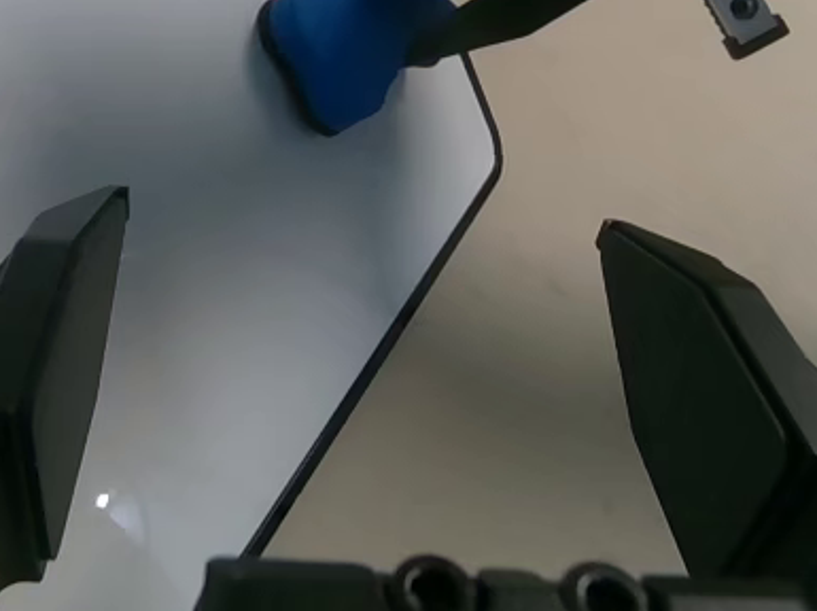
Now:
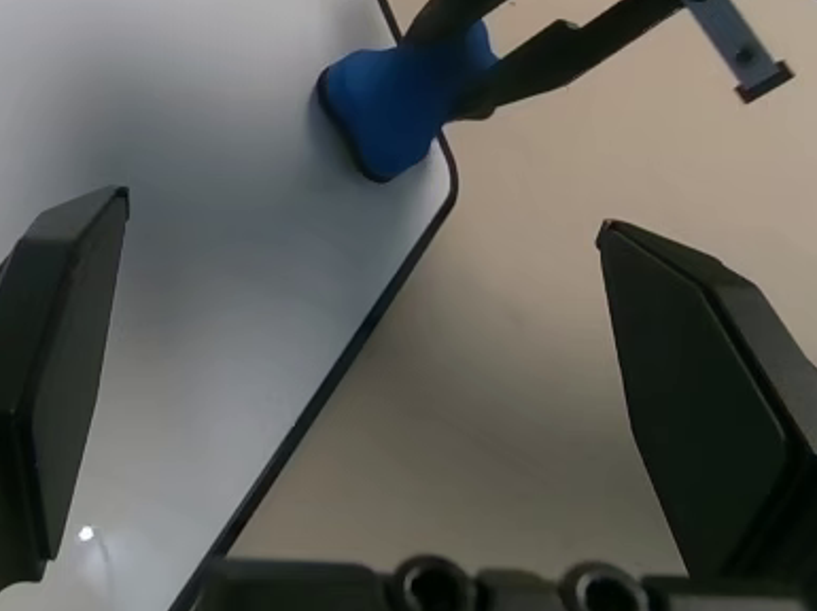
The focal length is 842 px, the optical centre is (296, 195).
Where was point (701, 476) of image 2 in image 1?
on the gripper
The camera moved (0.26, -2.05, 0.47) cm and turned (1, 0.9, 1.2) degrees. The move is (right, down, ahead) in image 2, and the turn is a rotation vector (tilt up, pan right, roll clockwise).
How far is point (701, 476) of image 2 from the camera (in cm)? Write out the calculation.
Same point in image 1: it moves with the camera, so can't triangulate
Estimated depth: about 9.7 cm
